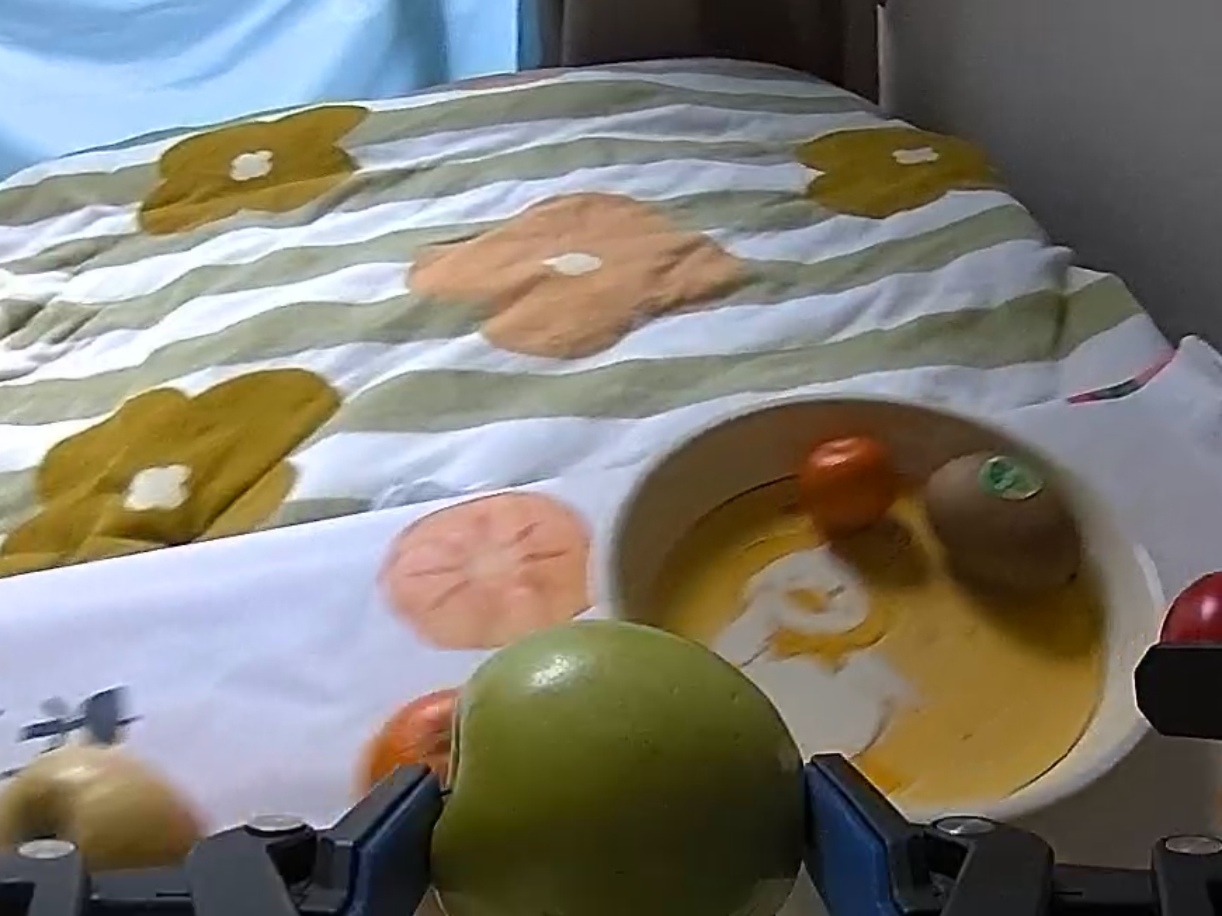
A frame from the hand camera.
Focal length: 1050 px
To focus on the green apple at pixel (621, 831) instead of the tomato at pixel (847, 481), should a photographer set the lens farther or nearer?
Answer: nearer
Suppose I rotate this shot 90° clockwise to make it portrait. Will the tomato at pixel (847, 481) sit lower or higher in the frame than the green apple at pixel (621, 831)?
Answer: lower
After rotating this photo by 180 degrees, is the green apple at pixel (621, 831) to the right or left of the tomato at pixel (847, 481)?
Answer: right
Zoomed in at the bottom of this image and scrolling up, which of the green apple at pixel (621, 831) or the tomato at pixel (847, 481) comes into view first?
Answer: the green apple
